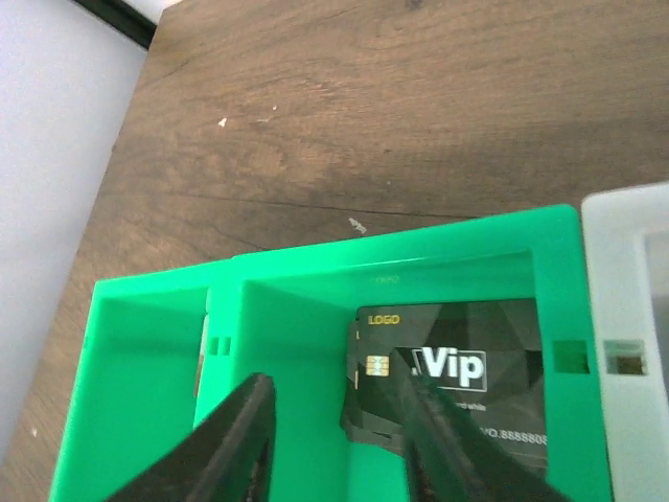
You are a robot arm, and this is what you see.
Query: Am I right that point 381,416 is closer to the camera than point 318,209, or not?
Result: Yes
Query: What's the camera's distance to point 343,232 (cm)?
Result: ~23.6 centimetres
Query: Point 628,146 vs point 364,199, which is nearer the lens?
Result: Point 628,146
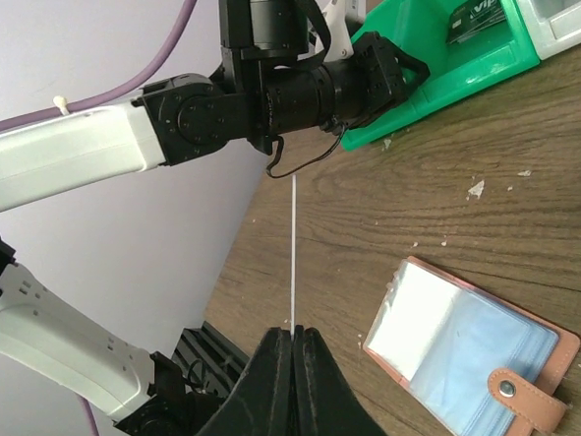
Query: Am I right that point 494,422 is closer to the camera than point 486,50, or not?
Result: Yes
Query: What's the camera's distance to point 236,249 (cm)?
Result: ~74.0 centimetres
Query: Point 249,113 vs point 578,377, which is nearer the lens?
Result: Point 578,377
